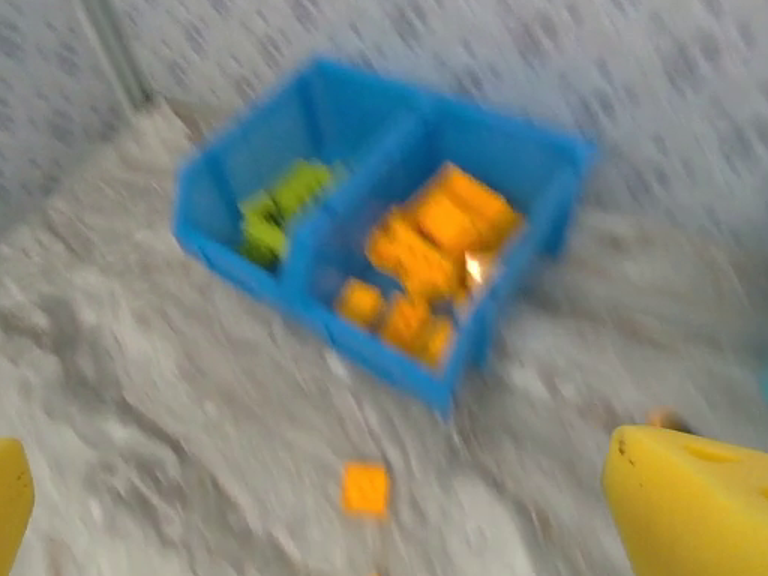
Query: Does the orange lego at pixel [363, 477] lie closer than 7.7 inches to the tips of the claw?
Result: No
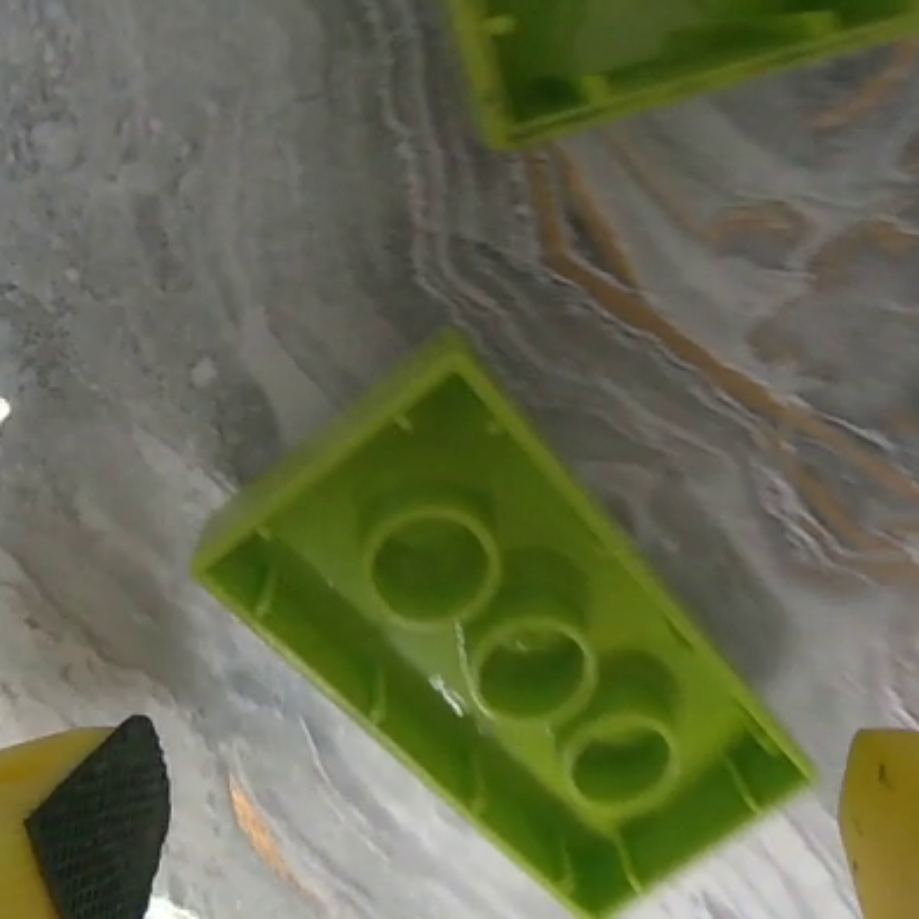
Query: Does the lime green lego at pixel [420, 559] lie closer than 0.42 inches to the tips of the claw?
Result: No
